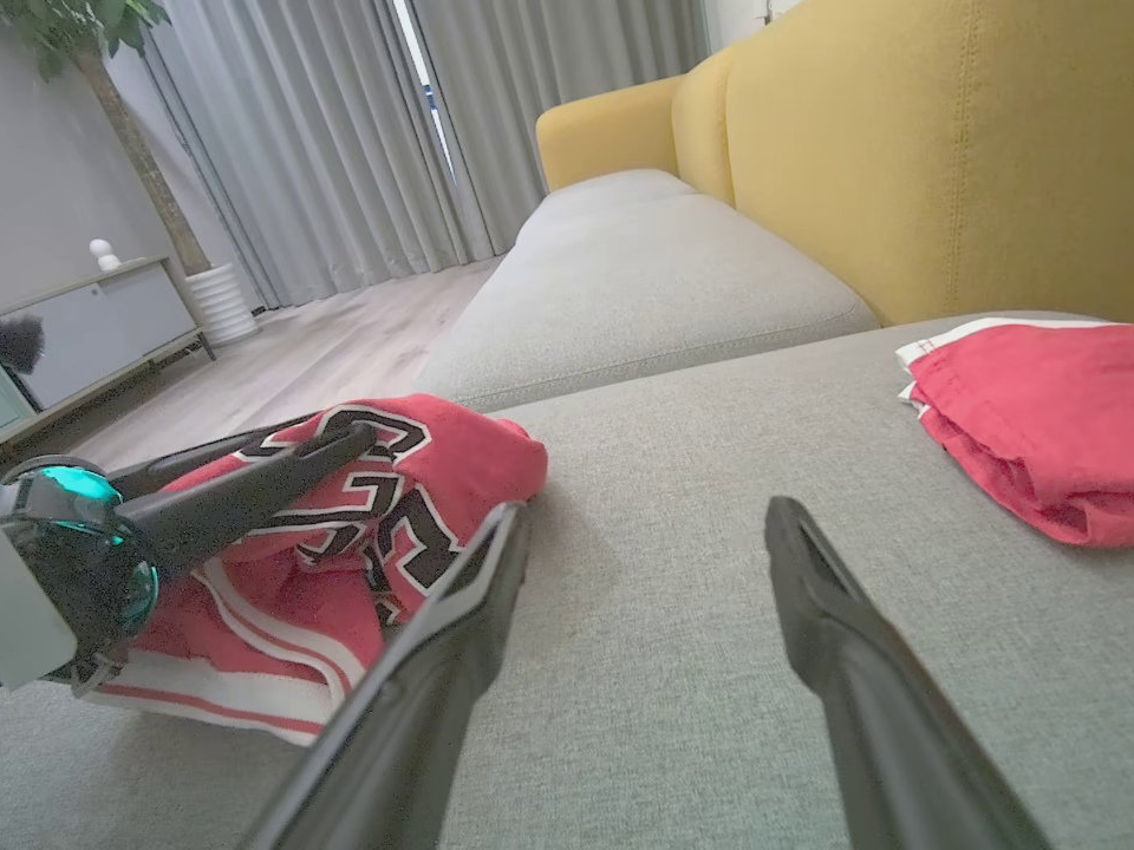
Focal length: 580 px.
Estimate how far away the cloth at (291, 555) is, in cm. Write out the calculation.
Physical span: about 15.7 cm
Edges: (152, 710), (435, 398)
Span in the image = sqrt((435 - 152)^2 + (710 - 398)^2) = 421 px
Depth = focal length * physical span / span in the image = 580 * 15.7 / 421 = 21.6 cm
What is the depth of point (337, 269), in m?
3.56
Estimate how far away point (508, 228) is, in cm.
348.3
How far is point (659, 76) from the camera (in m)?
3.13
